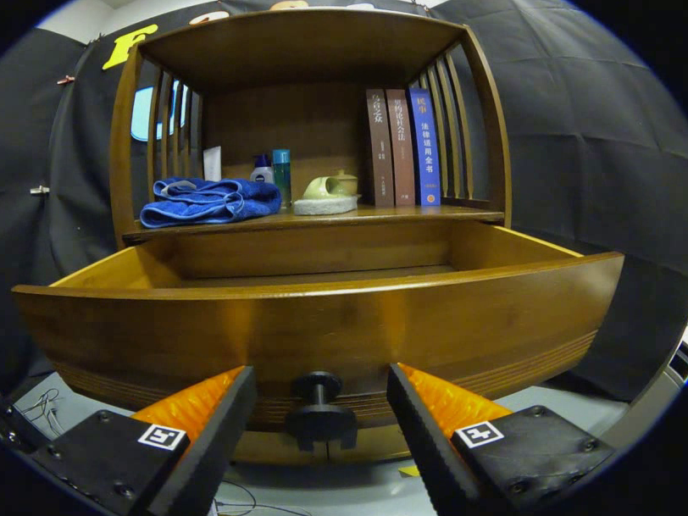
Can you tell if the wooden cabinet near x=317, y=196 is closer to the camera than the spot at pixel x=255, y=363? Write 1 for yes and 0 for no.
0
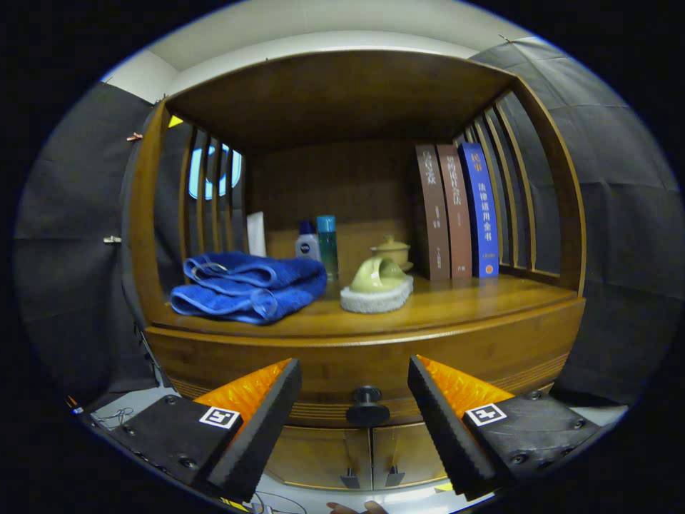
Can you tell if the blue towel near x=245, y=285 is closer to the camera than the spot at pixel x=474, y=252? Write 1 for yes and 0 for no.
1
